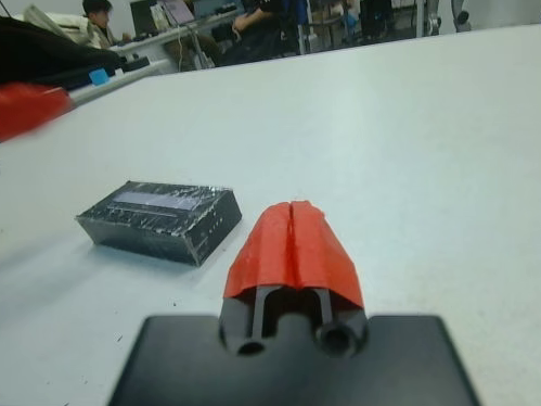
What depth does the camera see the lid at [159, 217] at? Close to 229 mm.
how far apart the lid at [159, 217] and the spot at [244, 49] They're about 2866 mm apart.
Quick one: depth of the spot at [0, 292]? Approximately 240 mm.
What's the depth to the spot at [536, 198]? 184 mm, roughly.
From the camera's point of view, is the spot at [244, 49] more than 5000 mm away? no
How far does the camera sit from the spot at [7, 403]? About 152 mm.
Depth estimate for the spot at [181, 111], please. That's 584 mm.
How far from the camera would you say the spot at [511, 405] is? Around 97 mm.
